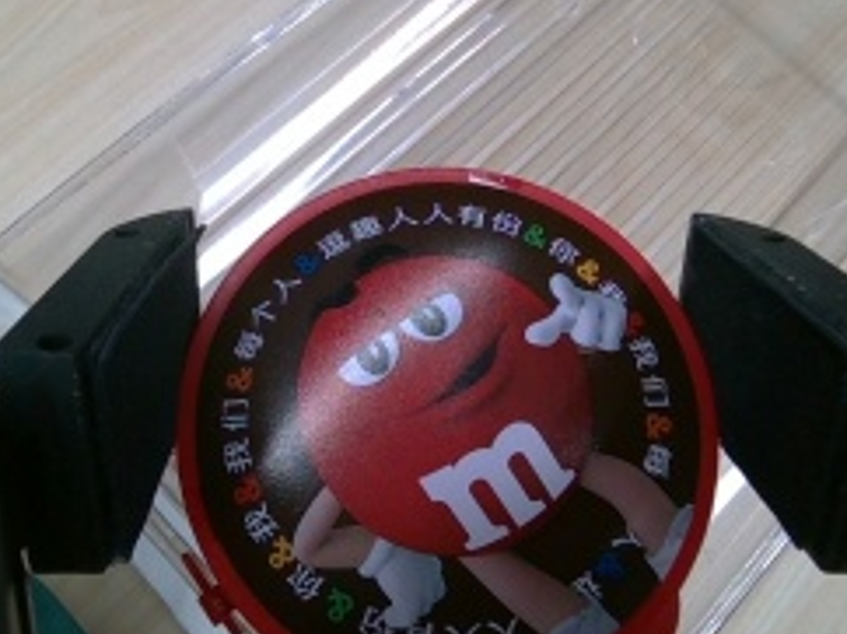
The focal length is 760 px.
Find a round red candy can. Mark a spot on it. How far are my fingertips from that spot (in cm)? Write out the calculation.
Where the fingertips would meet: at (460, 280), depth ≈ 11.2 cm
Round red candy can: at (439, 439), depth ≈ 7.5 cm
Ahead = object depth - fingertip depth = 7.5 - 11.2 = -3.7 cm
Right of the fingertips ≈ -0.5 cm
Down from the fingertips ≈ 1.5 cm
Total distance = √(ahead² + right² + down²) = √((-3.7)² + (-0.5)² + 1.5²) = 4.0 cm
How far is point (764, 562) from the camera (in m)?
0.23
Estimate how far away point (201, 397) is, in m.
0.08
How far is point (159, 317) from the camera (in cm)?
8.5
